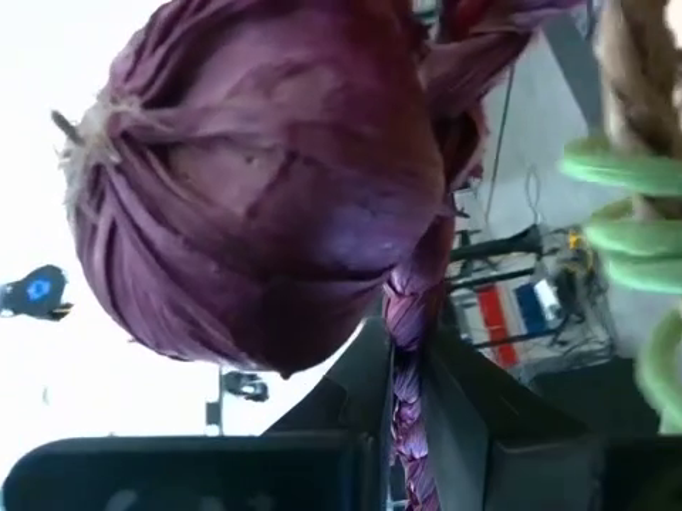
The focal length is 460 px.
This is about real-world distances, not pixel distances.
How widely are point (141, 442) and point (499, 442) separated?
0.131 feet

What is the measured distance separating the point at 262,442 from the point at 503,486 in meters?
0.032

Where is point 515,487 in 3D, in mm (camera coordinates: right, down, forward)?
(19, 25, 48)

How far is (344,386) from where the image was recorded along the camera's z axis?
71 millimetres

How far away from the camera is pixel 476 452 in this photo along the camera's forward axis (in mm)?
59

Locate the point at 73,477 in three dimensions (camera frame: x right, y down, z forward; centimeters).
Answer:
(-2.1, 1.7, 3.6)

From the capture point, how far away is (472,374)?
0.074 meters

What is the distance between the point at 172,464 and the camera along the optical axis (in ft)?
0.115

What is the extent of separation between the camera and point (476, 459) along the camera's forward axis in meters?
0.059

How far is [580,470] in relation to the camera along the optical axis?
36mm

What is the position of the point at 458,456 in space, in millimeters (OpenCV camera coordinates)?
(17, 30, 67)

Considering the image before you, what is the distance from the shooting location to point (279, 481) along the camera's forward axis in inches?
1.39

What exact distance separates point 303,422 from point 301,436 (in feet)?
0.084

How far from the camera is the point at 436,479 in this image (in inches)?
3.10

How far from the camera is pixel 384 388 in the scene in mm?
72
